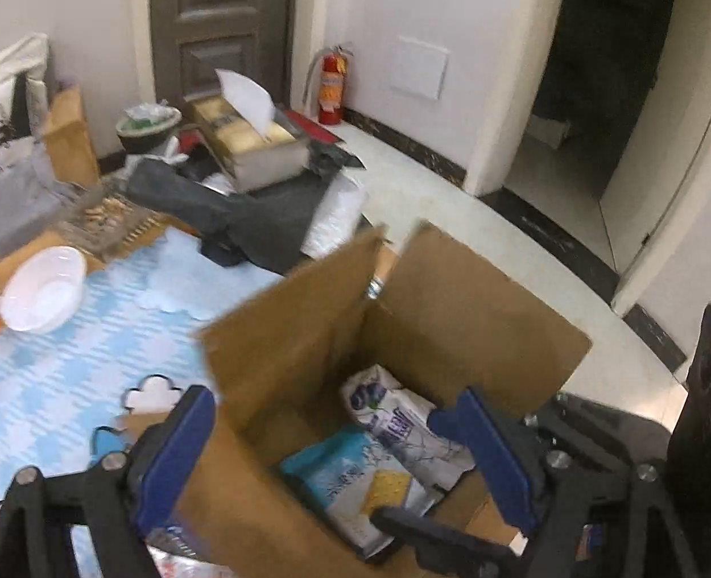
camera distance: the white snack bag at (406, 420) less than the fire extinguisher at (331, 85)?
yes
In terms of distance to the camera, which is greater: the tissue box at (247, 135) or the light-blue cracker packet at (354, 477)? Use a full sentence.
Checking the tissue box at (247, 135) against the light-blue cracker packet at (354, 477), the farther from the camera turns out to be the tissue box.
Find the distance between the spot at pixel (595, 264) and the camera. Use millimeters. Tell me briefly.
The depth of the spot at pixel (595, 264) is 1368 millimeters.
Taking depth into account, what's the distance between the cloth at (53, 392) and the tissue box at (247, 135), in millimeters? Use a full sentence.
The distance from the cloth at (53, 392) to the tissue box at (247, 135) is 372 millimeters.
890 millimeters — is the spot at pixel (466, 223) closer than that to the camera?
no
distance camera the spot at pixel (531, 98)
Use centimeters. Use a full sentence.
In this image, the depth of the spot at pixel (531, 98) is roughly 134.2 centimeters.
